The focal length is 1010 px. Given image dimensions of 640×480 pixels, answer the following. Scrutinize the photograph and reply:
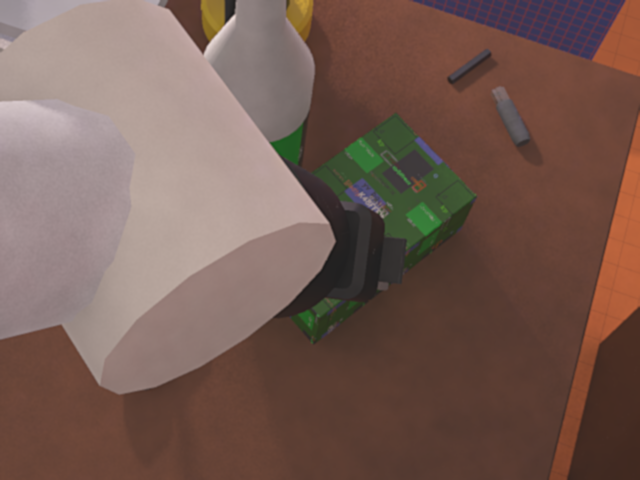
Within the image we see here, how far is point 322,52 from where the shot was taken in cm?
91.6

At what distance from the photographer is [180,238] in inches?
11.47

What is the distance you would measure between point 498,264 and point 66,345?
1.166ft

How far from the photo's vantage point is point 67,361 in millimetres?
780

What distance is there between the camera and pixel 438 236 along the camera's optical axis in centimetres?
81.1

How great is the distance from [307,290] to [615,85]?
59.1 cm

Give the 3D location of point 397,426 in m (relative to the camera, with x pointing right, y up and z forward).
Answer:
(0.060, -0.144, 0.780)

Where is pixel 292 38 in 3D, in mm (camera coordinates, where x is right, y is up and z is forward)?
(-18, 129, 648)

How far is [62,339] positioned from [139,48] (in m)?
0.507

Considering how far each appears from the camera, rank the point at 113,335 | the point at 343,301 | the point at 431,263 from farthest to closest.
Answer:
1. the point at 431,263
2. the point at 343,301
3. the point at 113,335

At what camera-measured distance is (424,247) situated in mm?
807

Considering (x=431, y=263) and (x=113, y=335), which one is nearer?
(x=113, y=335)

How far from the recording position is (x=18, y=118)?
284 mm

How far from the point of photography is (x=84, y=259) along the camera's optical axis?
0.939ft

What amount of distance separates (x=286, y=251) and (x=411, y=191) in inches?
18.92

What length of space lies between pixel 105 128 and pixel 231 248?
5.3 cm

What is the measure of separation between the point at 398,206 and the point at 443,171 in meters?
0.049

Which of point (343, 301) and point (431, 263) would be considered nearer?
point (343, 301)

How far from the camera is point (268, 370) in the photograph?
79.0 cm

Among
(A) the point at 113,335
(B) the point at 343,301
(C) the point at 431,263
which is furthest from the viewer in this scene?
(C) the point at 431,263

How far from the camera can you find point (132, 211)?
29.5 cm

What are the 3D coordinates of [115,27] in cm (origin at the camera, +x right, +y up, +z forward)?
(-6.5, 6.8, 32.2)

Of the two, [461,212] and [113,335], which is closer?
[113,335]
